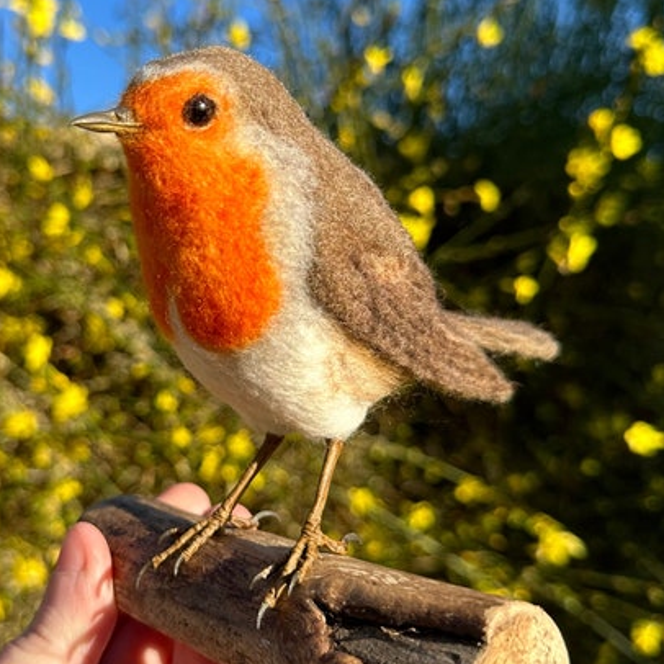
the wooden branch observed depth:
9 in
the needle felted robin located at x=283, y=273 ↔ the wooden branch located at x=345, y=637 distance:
3 in
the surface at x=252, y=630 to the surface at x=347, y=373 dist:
3 in
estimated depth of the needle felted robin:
10 in
